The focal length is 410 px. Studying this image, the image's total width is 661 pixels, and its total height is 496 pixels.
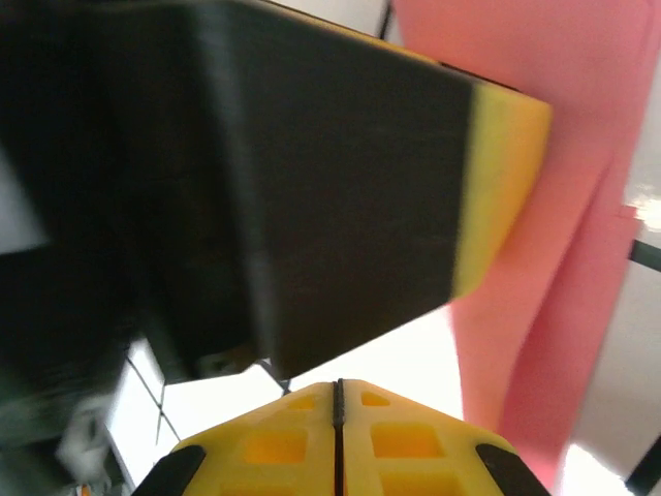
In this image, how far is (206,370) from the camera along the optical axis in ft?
0.25

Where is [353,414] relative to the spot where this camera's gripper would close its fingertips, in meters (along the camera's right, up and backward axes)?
(0.002, 0.005, 0.021)

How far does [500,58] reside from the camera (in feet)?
0.31

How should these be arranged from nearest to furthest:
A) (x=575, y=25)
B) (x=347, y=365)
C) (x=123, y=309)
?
(x=123, y=309)
(x=575, y=25)
(x=347, y=365)

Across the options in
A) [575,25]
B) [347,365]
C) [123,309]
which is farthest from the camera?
[347,365]

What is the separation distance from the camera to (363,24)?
0.395ft

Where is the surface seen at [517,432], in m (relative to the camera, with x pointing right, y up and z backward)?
(0.046, -0.044, -0.099)

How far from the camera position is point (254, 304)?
0.07 meters

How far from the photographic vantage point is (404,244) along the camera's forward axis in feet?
0.20

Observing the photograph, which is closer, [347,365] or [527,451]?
[527,451]

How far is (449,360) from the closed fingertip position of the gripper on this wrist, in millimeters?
36

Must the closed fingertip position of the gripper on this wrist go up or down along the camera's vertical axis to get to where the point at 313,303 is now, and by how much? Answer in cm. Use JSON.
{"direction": "up", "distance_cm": 2.6}

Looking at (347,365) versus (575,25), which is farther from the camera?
(347,365)

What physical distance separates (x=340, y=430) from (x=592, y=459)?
0.06 m

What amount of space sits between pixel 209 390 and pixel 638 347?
0.612 feet

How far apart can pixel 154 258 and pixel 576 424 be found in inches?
3.69

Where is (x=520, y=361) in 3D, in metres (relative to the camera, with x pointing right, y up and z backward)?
(0.046, -0.026, -0.097)

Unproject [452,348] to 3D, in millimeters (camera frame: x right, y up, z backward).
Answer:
(33, -26, -110)

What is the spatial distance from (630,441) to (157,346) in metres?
0.10

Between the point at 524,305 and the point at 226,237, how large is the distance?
7.2 centimetres

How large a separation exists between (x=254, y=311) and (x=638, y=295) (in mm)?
74

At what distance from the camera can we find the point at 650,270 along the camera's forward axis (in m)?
0.08

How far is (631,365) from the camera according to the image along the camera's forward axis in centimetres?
8.2

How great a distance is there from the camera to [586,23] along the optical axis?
8.2cm

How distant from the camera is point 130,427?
1.010ft

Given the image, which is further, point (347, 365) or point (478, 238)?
point (347, 365)

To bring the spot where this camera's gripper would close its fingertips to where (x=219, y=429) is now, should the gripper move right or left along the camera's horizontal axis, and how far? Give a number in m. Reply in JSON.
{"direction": "left", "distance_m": 0.021}
